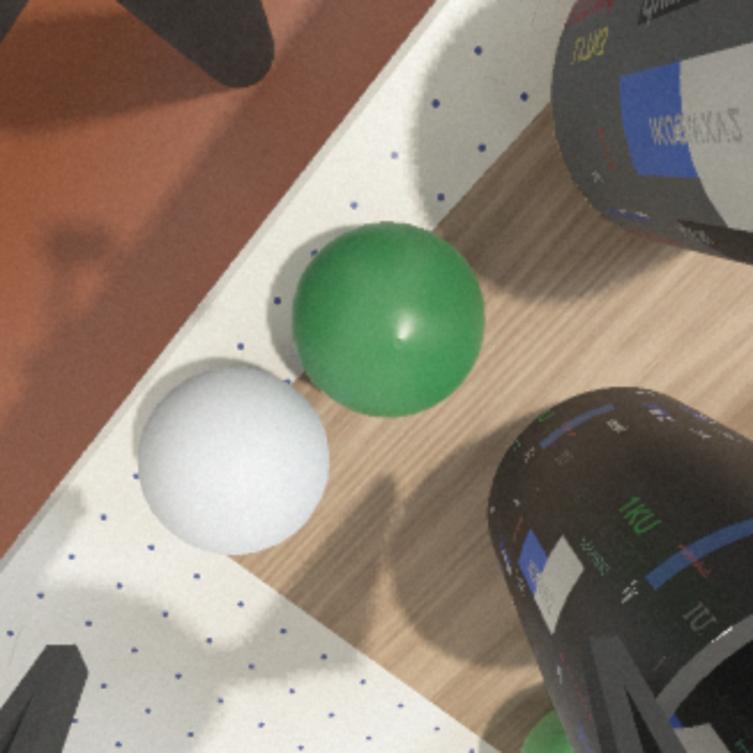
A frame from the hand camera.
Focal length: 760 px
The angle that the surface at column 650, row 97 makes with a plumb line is 0°.
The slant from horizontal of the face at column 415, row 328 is 12°.
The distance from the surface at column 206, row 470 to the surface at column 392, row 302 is 2 inches.
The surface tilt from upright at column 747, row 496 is 1°.
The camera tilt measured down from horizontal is 73°.
